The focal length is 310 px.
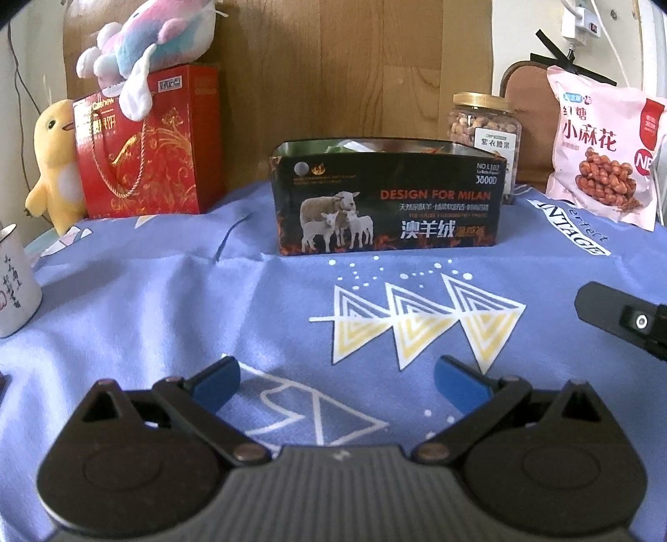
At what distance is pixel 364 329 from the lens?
0.181 meters

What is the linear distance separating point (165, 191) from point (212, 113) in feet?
0.398

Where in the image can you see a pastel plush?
(150, 42)

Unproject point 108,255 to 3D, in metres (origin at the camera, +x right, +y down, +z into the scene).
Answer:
(-0.243, -0.033, 0.256)

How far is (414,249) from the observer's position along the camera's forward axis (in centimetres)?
25.9

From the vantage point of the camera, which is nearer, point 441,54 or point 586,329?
point 586,329

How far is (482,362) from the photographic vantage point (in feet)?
0.514

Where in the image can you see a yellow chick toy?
(54, 167)

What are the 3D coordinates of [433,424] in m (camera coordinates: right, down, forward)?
(0.042, 0.063, 0.129)

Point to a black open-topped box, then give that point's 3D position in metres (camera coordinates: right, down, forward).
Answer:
(388, 200), at (0.036, -0.067, 0.232)

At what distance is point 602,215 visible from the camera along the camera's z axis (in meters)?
0.352

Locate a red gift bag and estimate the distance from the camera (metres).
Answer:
(146,146), 0.295 metres

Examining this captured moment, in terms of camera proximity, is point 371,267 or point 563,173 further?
point 563,173

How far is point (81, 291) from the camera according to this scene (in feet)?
0.686

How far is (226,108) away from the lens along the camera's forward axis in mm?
384

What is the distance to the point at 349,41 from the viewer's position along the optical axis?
1.096 ft

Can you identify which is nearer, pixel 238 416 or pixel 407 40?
pixel 238 416

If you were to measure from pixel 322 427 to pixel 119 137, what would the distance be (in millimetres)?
401

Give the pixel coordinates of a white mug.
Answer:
(15, 284)

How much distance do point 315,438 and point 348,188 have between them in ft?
0.565

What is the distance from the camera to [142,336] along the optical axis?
172mm

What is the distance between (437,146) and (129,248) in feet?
1.170
